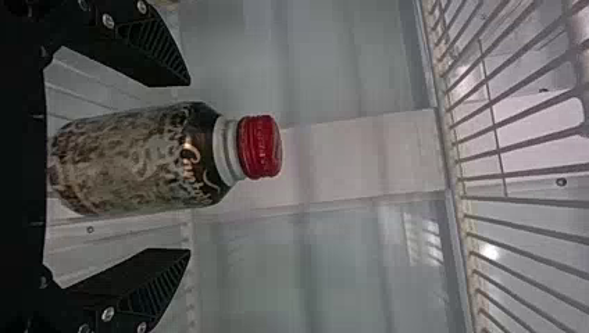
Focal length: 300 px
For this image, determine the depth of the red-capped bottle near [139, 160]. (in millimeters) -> I'd say 159 mm.
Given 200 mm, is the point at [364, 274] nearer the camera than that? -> no
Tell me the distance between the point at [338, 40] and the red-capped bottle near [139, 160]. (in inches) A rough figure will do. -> 10 in or so.
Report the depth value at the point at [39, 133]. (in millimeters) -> 80 mm from the camera.
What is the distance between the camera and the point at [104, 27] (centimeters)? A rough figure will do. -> Estimated at 11 cm.
